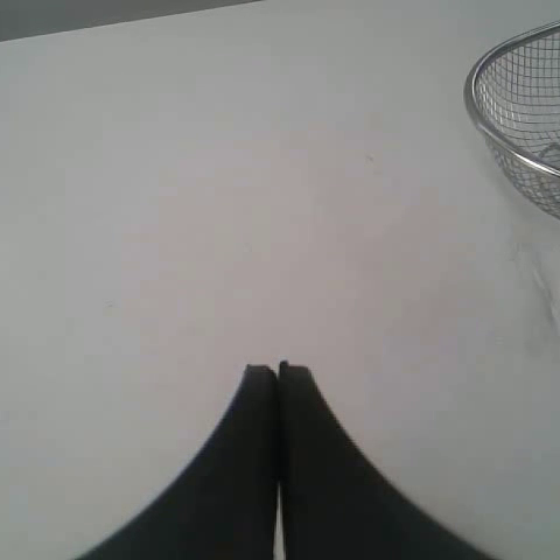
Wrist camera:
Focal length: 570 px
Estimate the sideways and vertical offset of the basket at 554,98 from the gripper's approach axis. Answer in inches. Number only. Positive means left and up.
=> (-8.2, 1.2)
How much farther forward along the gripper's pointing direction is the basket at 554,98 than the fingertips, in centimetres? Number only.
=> 33.7
